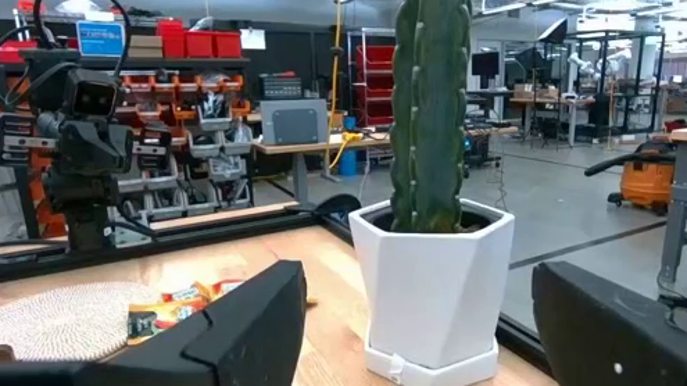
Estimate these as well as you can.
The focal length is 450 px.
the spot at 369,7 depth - 4.8 metres
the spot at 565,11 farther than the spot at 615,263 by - 2.7 metres
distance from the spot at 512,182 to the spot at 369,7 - 2.4 metres
